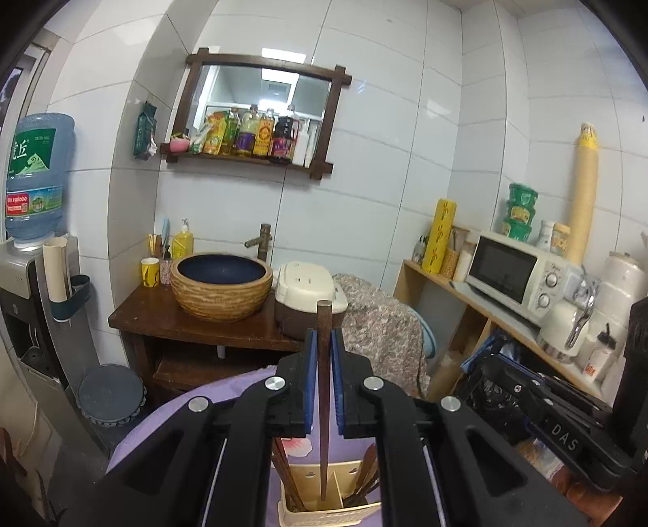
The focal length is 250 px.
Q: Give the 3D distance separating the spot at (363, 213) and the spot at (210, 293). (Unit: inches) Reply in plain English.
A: The spot at (363, 213) and the spot at (210, 293) sit about 31.8 in from each other.
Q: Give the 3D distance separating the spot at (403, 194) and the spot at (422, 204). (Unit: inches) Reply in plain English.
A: The spot at (403, 194) and the spot at (422, 204) sit about 5.2 in from each other.
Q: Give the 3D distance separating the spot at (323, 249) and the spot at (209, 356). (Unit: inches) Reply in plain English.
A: The spot at (323, 249) and the spot at (209, 356) sit about 28.7 in from each other.
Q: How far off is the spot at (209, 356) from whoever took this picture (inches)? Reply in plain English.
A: The camera is separated from the spot at (209, 356) by 38.0 in.
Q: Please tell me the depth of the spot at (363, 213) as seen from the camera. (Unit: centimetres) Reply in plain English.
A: The depth of the spot at (363, 213) is 118.0 cm.
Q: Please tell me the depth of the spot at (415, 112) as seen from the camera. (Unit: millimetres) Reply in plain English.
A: Measured from the camera, the spot at (415, 112) is 1049 mm away.
